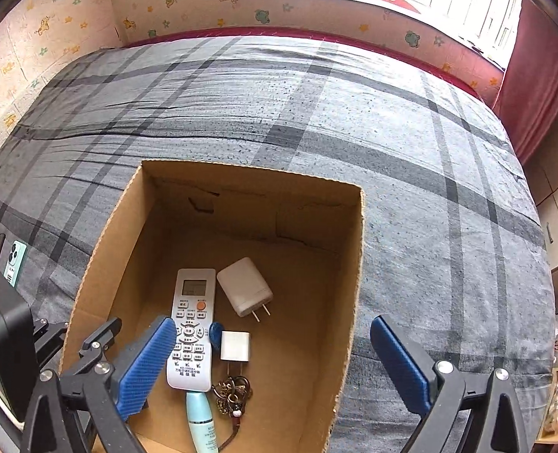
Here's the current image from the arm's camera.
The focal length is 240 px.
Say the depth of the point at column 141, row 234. 22 cm
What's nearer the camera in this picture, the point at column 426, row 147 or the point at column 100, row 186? The point at column 100, row 186
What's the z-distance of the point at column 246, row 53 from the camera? 55 cm
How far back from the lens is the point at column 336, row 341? 16 cm
